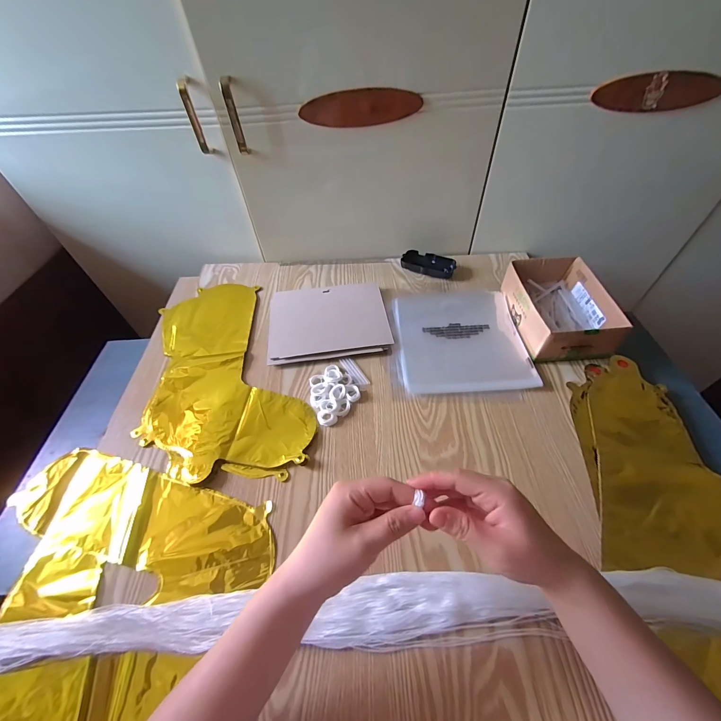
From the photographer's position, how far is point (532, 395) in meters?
0.496

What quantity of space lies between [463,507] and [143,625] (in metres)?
0.332

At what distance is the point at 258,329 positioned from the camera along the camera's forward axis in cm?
60.6

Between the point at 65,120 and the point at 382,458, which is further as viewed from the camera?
the point at 65,120

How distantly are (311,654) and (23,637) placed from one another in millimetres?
284

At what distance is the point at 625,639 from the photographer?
0.226 m

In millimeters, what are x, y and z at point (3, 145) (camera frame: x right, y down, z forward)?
(-668, -402, 608)

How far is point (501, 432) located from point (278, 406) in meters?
0.328

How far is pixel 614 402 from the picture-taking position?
476 mm

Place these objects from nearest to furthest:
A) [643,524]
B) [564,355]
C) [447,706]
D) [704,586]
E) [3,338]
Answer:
1. [447,706]
2. [704,586]
3. [643,524]
4. [564,355]
5. [3,338]

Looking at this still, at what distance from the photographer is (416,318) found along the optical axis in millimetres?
595

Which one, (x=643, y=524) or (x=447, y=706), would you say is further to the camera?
(x=643, y=524)

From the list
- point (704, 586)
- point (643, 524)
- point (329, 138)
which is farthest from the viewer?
point (329, 138)

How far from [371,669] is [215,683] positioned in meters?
0.160

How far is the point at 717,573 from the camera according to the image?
0.344 metres

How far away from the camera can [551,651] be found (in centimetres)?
31.6

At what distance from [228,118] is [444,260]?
0.463 m

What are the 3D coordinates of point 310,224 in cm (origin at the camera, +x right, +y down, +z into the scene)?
(-10.5, -28.4, 68.2)

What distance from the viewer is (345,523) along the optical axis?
239 mm

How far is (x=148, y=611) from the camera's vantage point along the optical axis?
13.18 inches

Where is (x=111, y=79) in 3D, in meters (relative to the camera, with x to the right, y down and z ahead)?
(-0.510, -0.576, 0.666)

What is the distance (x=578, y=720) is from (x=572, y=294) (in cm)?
56.6

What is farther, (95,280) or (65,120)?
(95,280)
